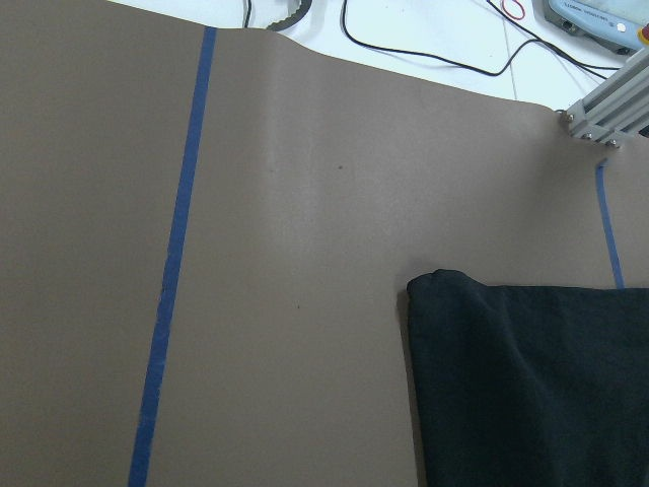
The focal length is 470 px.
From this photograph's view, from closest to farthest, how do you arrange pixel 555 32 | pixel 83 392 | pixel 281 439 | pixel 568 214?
pixel 83 392
pixel 281 439
pixel 568 214
pixel 555 32

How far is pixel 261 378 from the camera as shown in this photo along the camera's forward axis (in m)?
0.315

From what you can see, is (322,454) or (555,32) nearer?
(322,454)

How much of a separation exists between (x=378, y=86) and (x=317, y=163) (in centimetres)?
11.0

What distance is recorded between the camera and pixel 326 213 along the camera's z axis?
0.374 meters

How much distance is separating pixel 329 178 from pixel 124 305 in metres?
0.182

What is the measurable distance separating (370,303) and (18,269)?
0.238 meters

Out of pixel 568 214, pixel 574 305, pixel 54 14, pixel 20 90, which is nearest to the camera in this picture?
pixel 20 90

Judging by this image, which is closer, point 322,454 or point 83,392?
point 83,392

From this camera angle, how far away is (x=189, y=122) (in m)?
0.367

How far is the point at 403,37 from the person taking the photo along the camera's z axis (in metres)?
0.630

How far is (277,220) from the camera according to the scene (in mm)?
360

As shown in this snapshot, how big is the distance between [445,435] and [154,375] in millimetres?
203

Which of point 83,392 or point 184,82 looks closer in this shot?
point 83,392

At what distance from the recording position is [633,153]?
509 mm

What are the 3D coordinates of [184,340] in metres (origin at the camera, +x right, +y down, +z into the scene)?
(-0.092, 0.062, 0.309)

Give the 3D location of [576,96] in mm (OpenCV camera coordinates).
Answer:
(368, -219, 690)

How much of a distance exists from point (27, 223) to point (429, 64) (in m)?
0.514

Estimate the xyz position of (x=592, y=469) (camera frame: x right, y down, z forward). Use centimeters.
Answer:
(20.4, 17.0, 35.8)

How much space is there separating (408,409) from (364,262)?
11.3cm

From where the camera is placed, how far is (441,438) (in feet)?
1.091

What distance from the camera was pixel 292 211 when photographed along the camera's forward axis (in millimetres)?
366

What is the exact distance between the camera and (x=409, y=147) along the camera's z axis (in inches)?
16.65
